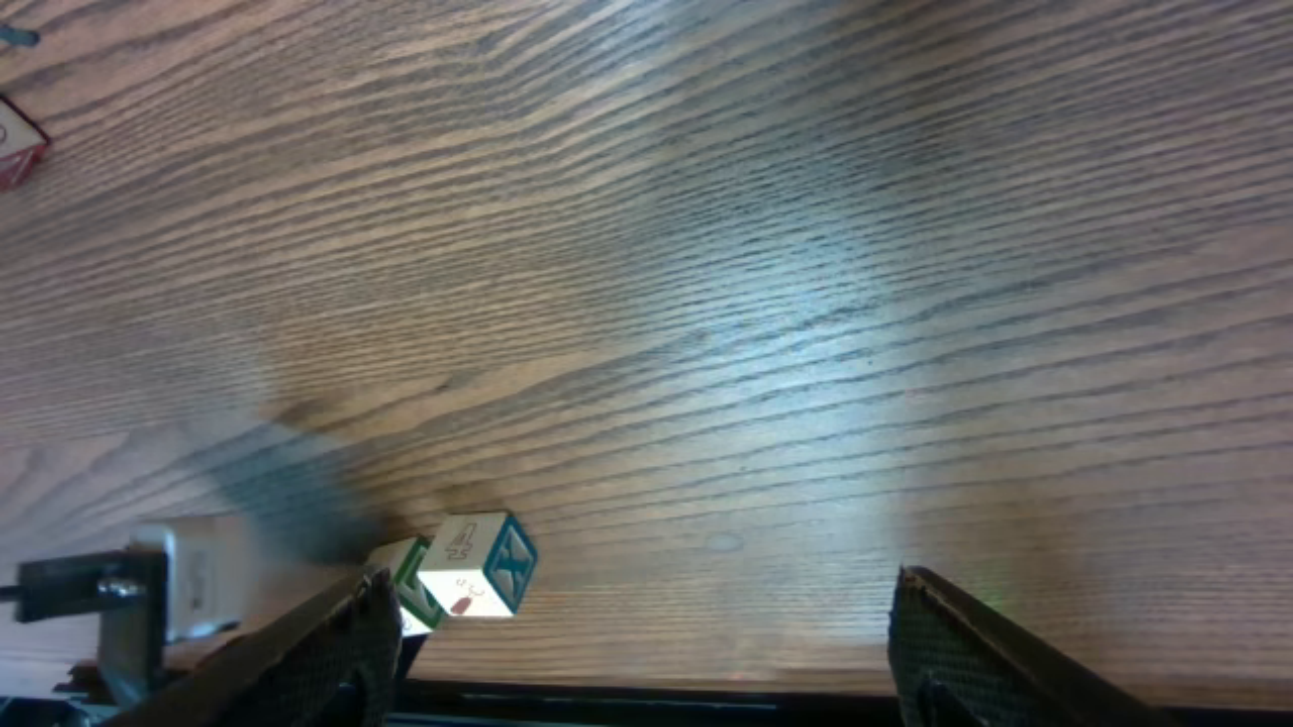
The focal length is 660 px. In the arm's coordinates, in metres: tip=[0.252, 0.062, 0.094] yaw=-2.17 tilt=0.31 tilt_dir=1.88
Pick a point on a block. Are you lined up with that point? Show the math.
Block: at (481, 558)
Going straight down, the gripper lands at: (718, 254)
Offset right in the picture ≈ -0.076 m
Offset up in the picture ≈ -0.125 m
Picture right, in the arm's axes = (cos(yaw), sin(yaw)) = (cos(-2.17), sin(-2.17)) = (-0.564, -0.826)
Picture up, in the arm's axes = (-sin(yaw), cos(yaw)) = (0.826, -0.564)
Move = offset right * picture right + offset up * picture up = -0.076 * (-0.564, -0.826) + (-0.125) * (0.826, -0.564) = (-0.060, 0.133) m
New position = tip + move = (0.252, 0.062) + (-0.060, 0.133) = (0.192, 0.195) m
Length of the move = sqrt((-0.060)^2 + 0.133^2) = 0.146 m
Lined up (within 0.02 m)? 0.146 >= 0.02, so no
